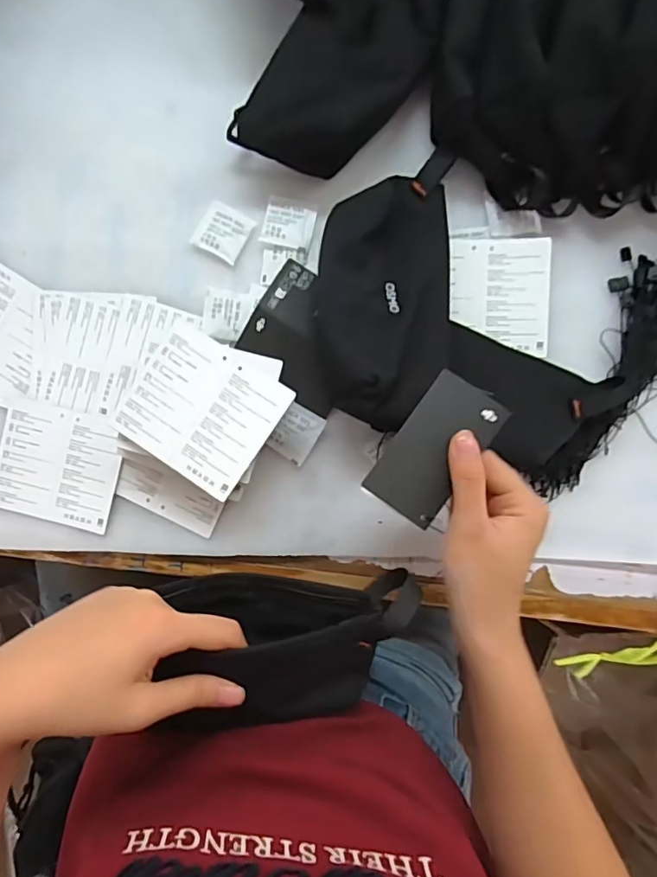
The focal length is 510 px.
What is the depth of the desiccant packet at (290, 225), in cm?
40.8
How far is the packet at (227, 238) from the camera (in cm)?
41.2
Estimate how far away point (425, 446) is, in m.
0.320
